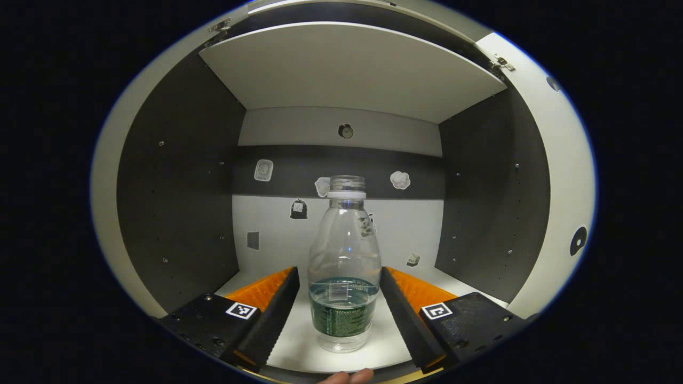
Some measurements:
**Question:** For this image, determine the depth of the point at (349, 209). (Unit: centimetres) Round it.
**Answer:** 13

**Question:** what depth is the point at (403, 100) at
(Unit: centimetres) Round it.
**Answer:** 29

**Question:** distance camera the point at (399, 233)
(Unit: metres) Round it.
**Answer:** 0.35

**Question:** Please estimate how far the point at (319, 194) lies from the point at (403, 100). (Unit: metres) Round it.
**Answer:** 0.28

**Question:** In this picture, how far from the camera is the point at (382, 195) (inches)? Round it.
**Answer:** 14

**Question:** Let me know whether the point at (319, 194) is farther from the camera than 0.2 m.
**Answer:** yes

